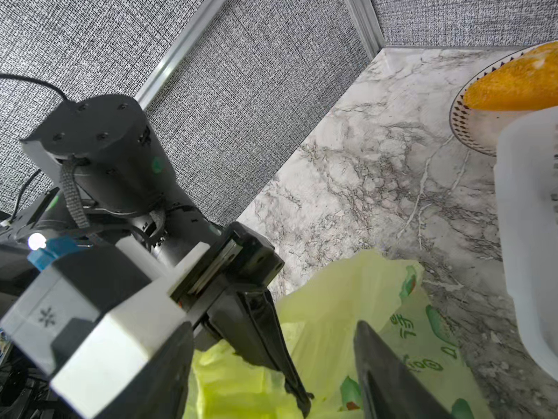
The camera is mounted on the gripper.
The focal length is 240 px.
Taking depth into account, the point at x=288, y=226 and the point at x=550, y=403 are 465 mm apart.
The point at x=550, y=403 sits 253 mm from the camera.
The distance between the camera and the point at x=31, y=356 comes out to 77 mm.
